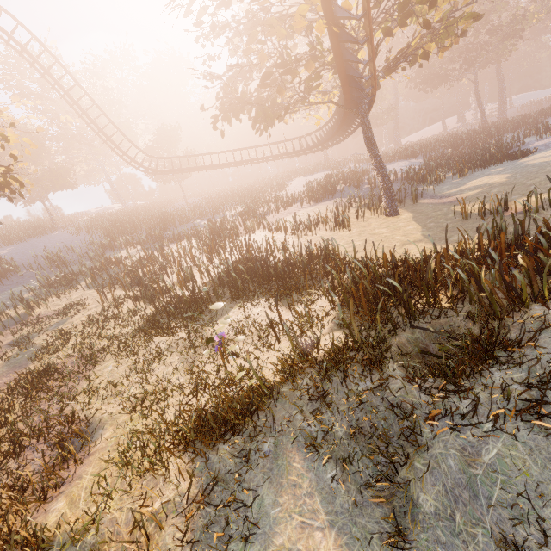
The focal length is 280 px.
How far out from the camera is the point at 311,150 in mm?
30672

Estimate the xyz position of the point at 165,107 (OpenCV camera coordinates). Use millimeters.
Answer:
(-24056, -36885, 60375)

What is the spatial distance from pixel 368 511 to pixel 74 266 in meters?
23.7

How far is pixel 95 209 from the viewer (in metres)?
68.1

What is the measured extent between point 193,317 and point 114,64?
240ft

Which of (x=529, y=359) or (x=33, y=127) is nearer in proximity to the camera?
(x=529, y=359)

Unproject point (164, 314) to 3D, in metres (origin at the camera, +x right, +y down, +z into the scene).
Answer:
(-4.63, 1.63, 11.45)

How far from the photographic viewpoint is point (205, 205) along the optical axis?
1427 inches

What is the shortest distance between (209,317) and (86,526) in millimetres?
6741

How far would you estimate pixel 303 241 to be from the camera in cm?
1592

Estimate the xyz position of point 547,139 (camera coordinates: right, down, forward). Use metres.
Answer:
(23.66, -11.89, 24.00)

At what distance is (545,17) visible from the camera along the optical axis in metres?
49.9

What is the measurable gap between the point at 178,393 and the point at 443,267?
8894mm

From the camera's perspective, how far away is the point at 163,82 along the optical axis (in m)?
62.7

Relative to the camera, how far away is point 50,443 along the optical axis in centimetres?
661

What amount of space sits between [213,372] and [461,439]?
594cm

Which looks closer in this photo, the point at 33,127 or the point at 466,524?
the point at 466,524

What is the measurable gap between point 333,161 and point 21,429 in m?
50.1

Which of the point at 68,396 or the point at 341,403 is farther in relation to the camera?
the point at 68,396

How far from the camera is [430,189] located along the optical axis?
20391 millimetres

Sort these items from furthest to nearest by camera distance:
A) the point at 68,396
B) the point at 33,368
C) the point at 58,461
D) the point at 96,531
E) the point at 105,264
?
the point at 105,264 > the point at 33,368 > the point at 68,396 > the point at 58,461 > the point at 96,531

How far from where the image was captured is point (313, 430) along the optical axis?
196 inches

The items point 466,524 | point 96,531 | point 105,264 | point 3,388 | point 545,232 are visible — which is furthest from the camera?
point 105,264
